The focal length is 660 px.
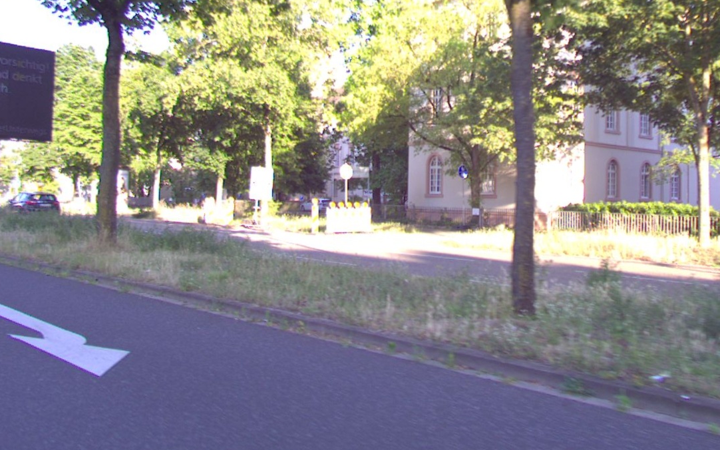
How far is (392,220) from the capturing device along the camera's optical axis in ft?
116

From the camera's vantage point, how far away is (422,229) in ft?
107

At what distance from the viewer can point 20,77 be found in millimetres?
20484

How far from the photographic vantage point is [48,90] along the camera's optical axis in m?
21.0

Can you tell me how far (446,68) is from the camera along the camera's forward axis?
101 feet

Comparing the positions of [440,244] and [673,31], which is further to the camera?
[440,244]

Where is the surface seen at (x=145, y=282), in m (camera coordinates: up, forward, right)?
(-0.79, 10.18, -3.06)

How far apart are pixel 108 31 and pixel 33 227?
711cm

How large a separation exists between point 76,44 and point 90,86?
14.6 m

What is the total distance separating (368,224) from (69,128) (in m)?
40.1

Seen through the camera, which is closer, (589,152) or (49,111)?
(49,111)

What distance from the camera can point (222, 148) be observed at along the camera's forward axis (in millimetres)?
43190

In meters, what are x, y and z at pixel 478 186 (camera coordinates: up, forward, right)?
(1.76, 31.00, 5.63)

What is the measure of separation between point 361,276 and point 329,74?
29.1 m

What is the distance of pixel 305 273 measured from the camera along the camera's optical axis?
405 inches

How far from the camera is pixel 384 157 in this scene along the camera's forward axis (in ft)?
135

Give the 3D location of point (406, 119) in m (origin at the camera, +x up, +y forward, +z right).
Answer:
(4.73, 30.45, 2.17)

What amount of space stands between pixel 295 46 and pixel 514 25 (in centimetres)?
3197

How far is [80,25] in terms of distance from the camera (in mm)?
13653

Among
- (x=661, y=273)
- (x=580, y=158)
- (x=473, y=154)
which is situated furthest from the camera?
(x=580, y=158)

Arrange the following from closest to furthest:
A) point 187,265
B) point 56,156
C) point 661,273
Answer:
1. point 187,265
2. point 661,273
3. point 56,156

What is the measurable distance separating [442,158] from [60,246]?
24180 millimetres

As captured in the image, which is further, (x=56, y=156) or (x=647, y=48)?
(x=56, y=156)
